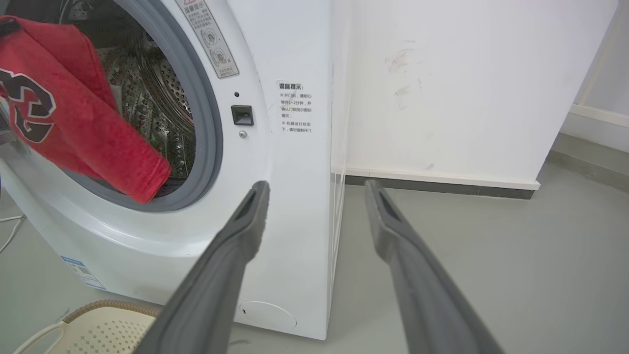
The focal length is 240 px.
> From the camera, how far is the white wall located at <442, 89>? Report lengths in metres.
0.758 metres
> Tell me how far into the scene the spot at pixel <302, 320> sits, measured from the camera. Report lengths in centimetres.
45.8 centimetres
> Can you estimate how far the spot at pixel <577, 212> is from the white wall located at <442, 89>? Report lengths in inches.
26.3 inches
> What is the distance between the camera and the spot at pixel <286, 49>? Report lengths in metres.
0.208 metres
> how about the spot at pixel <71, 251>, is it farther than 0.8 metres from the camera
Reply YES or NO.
NO
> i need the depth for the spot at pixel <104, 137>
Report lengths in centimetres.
29.5 centimetres
